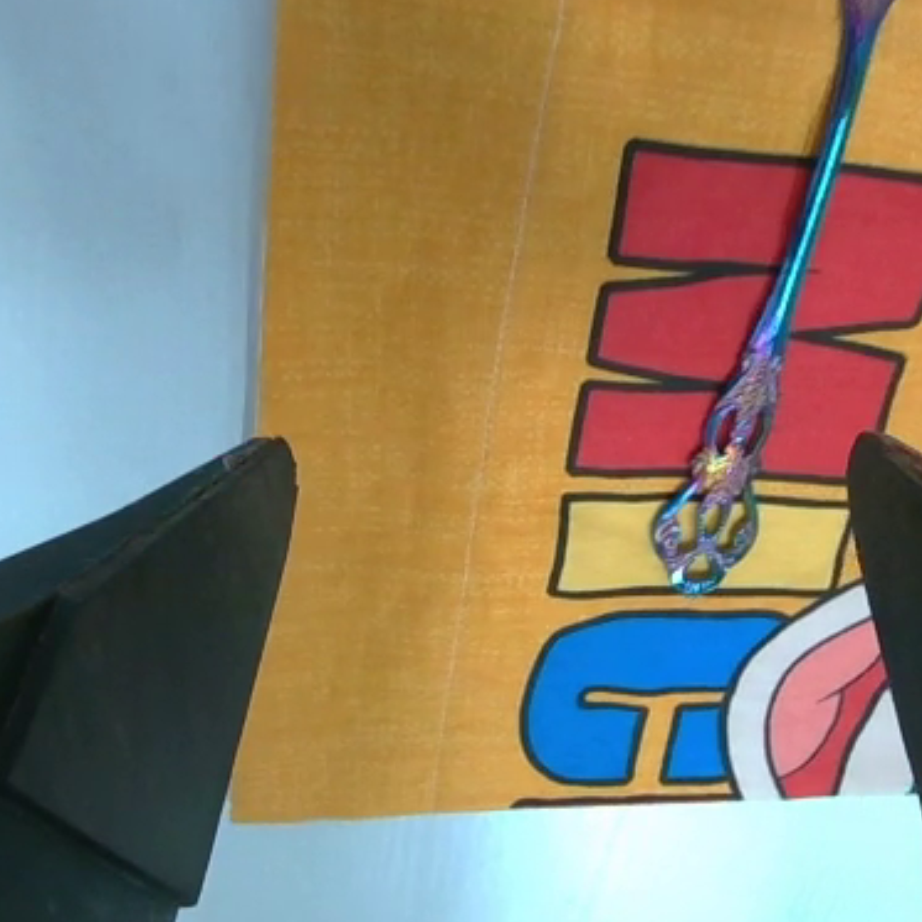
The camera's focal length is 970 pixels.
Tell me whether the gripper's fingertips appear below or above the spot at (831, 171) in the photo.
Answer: below
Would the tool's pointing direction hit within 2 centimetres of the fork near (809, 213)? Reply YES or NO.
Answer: NO
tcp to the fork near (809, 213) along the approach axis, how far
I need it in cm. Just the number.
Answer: 6.2
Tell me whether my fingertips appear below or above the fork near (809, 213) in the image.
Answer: below
